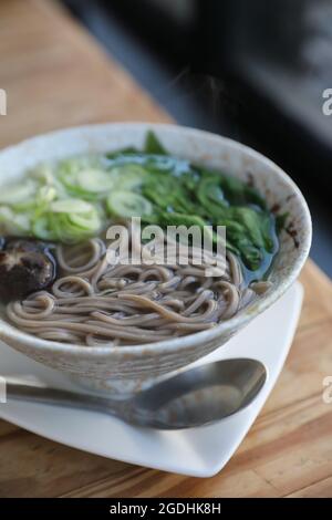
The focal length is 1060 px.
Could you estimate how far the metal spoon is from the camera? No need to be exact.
about 0.53 m

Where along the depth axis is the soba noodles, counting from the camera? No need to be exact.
about 0.55 m

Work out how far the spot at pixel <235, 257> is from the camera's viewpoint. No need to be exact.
about 0.57 m

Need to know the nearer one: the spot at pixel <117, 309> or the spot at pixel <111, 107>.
the spot at pixel <117, 309>

